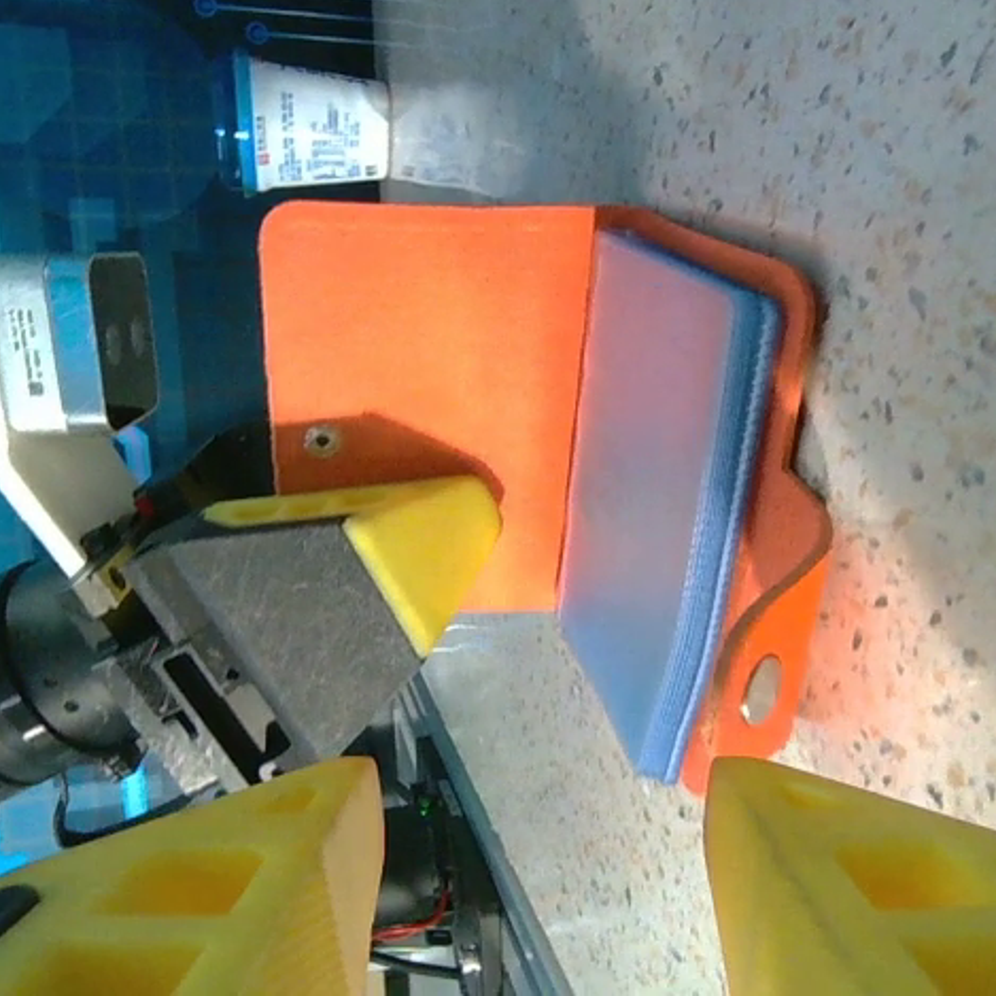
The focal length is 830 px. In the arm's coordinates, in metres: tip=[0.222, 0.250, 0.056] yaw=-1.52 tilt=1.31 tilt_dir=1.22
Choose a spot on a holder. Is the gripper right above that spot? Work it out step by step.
Holder: pixel (421, 338)
Where the gripper would land: (920, 751)
Gap right in the picture: about -0.089 m
Gap up in the picture: about 0.062 m
Picture right, in the arm's axes = (cos(yaw), sin(yaw)) = (cos(-1.52), sin(-1.52)) = (0.051, -0.999)
Picture up, in the arm's axes = (-sin(yaw), cos(yaw)) = (0.999, 0.051)
Move = gap right * picture right + gap up * picture up = -0.089 * (0.051, -0.999) + 0.062 * (0.999, 0.051) = (0.057, 0.092) m
Goal = tip + move = (0.222, 0.250) + (0.057, 0.092) = (0.279, 0.342) m
Length of the move = sqrt(0.057^2 + 0.092^2) = 0.108 m
Lined up (within 0.02 m)? 0.108 >= 0.02, so no
